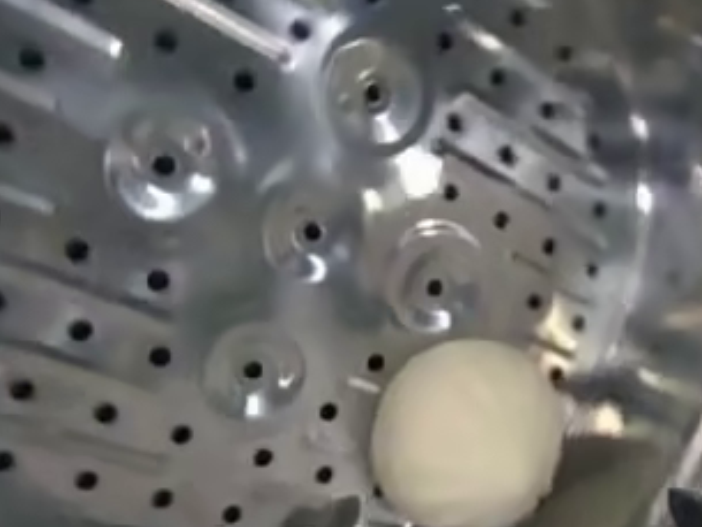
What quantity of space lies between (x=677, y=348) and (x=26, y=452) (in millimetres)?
230

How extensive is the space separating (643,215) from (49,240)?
0.222 metres

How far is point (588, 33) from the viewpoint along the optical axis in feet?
0.963

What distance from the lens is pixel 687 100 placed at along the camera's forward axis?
0.903 feet

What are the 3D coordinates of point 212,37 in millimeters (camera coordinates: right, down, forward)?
(-40, -68, 249)

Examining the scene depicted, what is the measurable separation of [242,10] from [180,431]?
138 mm

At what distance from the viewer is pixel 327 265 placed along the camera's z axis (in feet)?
0.884

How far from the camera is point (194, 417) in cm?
26.4

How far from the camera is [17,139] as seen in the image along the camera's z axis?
23.6 centimetres

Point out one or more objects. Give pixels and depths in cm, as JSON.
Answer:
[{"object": "baozi", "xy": [466, 443], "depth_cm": 24.6}]

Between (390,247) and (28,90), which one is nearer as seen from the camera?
(28,90)

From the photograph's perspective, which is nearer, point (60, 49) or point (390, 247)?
point (60, 49)

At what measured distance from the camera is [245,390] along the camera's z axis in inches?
10.51

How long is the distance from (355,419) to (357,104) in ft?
0.366

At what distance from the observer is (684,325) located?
28.0 centimetres

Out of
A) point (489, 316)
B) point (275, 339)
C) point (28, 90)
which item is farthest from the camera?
point (489, 316)

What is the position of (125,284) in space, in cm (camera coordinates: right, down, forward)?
(-6.9, 0.7, 25.1)

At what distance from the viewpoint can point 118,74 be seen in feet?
0.794
